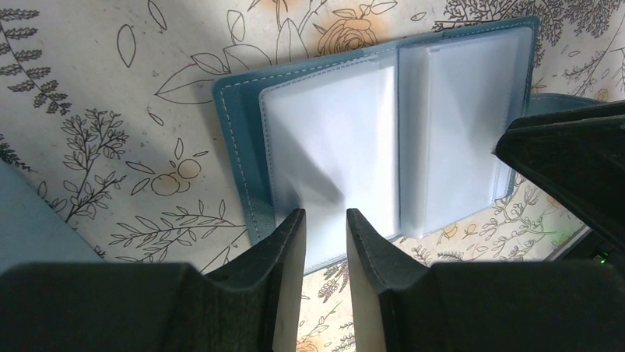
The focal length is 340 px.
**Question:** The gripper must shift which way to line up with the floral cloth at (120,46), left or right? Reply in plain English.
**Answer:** Left, as far as I can tell.

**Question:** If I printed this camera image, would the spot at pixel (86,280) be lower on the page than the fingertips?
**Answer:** Yep.

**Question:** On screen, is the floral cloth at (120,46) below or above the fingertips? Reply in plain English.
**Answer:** In the shot, the floral cloth at (120,46) is above the fingertips.

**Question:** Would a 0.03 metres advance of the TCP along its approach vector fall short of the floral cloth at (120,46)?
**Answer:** Nope

